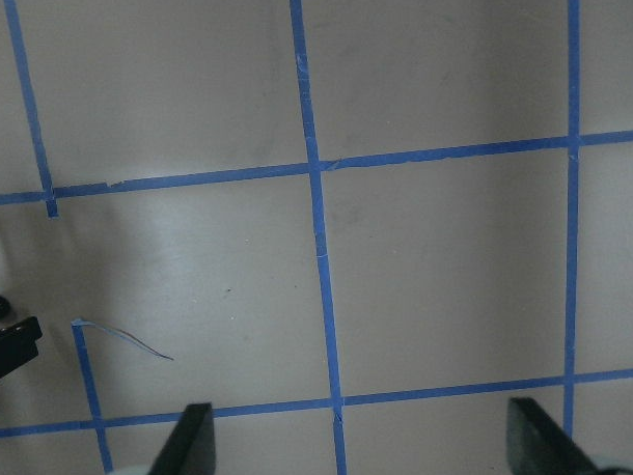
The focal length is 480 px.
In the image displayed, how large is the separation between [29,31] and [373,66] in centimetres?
29.9

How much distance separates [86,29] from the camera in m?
0.416

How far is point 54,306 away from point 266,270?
0.689 ft

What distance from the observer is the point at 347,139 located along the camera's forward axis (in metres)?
0.437

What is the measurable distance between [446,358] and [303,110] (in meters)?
0.280

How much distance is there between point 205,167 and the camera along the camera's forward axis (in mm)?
443

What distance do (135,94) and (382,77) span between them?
21.9 cm

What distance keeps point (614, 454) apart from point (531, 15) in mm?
457

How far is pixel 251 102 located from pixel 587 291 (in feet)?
1.212

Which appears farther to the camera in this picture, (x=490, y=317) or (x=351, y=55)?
(x=490, y=317)

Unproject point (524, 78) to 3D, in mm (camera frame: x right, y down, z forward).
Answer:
(184, -141, 426)

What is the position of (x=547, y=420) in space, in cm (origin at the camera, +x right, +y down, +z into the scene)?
(6.1, 4.9, 12.7)

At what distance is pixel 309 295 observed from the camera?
470 mm

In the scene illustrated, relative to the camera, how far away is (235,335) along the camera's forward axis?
0.479m

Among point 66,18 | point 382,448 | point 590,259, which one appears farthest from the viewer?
point 382,448

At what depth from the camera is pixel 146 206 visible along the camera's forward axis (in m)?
0.451

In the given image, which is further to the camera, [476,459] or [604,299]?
[476,459]

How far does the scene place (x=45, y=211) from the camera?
451 millimetres

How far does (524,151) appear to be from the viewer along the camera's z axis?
44.0 centimetres

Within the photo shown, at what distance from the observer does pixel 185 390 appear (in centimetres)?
49.2

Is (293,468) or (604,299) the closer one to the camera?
(604,299)

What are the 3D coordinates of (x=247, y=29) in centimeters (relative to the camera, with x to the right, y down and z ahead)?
(-5.9, -17.9, 41.7)

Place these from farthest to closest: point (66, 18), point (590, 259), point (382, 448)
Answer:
point (382, 448) > point (590, 259) > point (66, 18)
